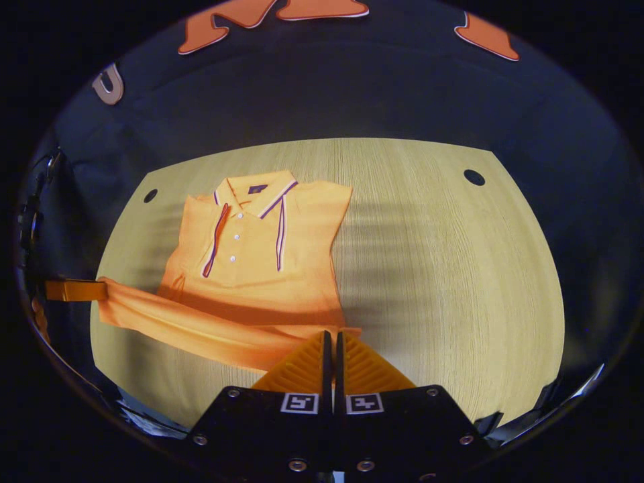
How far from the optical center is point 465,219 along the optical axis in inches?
12.61

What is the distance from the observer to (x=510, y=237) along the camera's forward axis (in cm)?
28.9

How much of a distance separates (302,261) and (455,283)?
227 millimetres

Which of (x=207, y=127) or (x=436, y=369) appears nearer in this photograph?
(x=436, y=369)

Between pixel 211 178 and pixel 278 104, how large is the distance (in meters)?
0.25

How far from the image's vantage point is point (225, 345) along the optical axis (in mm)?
151

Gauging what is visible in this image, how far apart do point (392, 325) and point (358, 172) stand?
32.1 cm

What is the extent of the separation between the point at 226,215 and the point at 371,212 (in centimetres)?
25.6

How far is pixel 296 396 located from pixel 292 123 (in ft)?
1.76

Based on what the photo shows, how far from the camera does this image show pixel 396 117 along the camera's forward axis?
39.4 cm

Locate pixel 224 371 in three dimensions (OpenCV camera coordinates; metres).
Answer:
(-0.135, 0.197, 0.218)

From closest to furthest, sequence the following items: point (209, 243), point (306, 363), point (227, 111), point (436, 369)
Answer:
point (306, 363) → point (436, 369) → point (209, 243) → point (227, 111)

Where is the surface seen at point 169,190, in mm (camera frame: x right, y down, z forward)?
(-406, -155, 451)

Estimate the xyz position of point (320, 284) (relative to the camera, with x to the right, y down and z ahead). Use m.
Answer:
(-0.002, 0.065, 0.280)

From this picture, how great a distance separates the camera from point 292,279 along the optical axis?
287 millimetres

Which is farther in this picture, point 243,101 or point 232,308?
point 243,101

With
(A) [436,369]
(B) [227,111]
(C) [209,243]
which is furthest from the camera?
(B) [227,111]

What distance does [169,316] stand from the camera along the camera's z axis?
16.3 centimetres

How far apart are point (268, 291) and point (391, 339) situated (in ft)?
0.58

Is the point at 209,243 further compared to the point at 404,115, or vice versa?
the point at 404,115

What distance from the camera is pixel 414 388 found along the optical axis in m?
0.06

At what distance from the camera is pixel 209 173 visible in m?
0.46

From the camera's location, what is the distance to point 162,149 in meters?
0.45
